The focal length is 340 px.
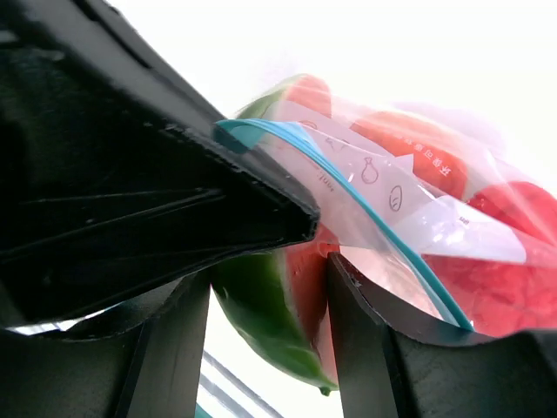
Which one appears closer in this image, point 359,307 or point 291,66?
point 359,307

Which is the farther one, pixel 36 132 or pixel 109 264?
pixel 109 264

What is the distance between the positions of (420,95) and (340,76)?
53 mm

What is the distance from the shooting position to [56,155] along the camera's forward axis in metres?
0.065

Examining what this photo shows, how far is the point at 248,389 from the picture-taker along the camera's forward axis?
25.1 cm

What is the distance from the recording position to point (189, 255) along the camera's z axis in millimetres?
94

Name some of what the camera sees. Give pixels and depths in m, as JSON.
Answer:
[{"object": "bagged watermelon wedge", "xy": [271, 297], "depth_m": 0.116}]

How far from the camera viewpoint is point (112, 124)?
0.064 metres

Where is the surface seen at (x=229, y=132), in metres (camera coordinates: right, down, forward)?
(-0.013, -0.021, 0.089)

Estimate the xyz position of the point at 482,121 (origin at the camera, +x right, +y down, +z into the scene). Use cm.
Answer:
(12.7, -5.6, 21.0)

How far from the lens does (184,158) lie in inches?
2.98

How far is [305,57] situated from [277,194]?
6.64 inches

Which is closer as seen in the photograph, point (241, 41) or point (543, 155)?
point (543, 155)

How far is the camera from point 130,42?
0.074 metres

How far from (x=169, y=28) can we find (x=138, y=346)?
246mm

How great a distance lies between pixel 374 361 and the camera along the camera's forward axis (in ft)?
0.259

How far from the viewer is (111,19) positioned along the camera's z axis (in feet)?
0.237

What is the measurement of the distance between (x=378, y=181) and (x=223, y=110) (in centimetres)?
15.5
